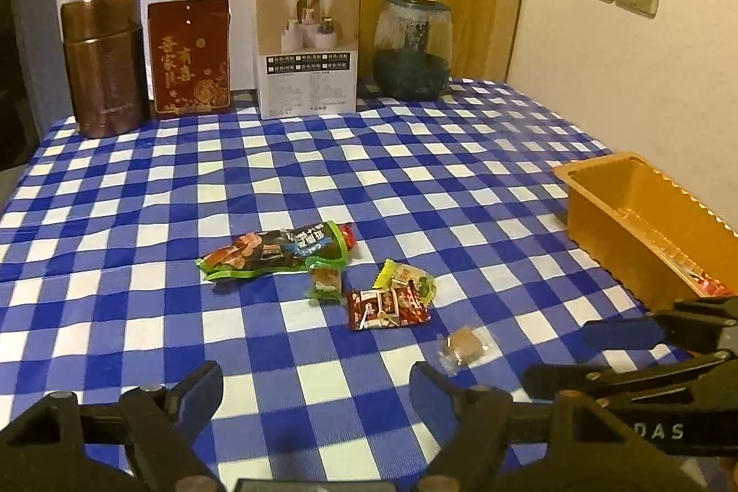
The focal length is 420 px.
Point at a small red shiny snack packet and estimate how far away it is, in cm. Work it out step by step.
Location: (370, 308)
Edges: (348, 313), (421, 301)
Size in pixels = sqrt((421 - 348)**2 + (313 - 301)**2) = 74 px
Actual size ~ 5.1 cm
Depth = focal length * actual size / size in pixels = 420 * 5.1 / 74 = 28.9 cm
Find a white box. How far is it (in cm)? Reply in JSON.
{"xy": [305, 20], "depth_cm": 44.1}
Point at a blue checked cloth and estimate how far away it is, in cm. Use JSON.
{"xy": [86, 293], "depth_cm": 27.5}
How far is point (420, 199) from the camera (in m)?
0.386
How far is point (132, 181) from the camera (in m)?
0.395
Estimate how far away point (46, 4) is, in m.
0.573
